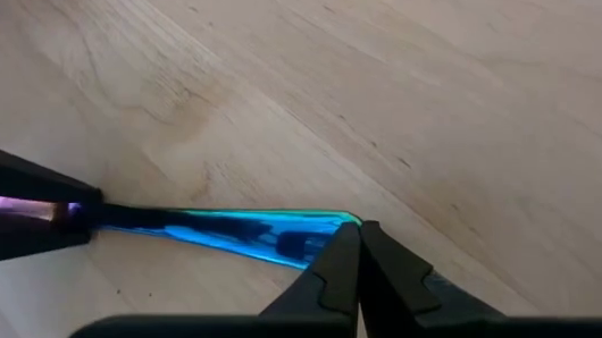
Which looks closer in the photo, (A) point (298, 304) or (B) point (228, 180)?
(A) point (298, 304)

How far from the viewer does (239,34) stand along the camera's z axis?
0.116m

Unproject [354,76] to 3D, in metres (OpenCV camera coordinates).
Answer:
(0.016, -0.026, 0.104)

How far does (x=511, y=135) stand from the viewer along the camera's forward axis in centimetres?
9.1

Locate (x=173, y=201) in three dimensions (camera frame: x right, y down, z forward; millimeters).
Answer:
(-41, 10, 121)

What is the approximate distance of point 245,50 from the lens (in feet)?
0.378

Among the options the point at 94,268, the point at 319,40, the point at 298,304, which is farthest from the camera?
the point at 94,268

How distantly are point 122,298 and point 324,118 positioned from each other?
0.293 feet

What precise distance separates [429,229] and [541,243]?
2.7cm

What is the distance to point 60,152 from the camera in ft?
0.445

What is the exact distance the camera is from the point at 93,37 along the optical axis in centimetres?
13.3

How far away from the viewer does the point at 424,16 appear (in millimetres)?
99

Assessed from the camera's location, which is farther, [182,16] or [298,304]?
[182,16]

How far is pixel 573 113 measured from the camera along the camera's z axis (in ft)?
0.285

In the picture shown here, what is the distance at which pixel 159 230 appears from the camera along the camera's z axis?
0.395ft

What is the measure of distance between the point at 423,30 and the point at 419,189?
0.044m

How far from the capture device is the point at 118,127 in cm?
12.8

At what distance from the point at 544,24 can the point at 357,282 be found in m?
0.081

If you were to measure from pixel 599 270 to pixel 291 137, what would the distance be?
0.086m

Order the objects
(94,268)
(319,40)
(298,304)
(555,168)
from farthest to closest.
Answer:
1. (94,268)
2. (319,40)
3. (555,168)
4. (298,304)

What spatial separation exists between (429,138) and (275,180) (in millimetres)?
46

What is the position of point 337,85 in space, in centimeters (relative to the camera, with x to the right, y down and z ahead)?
(1.1, -2.4, 10.6)

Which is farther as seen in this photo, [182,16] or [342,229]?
[182,16]
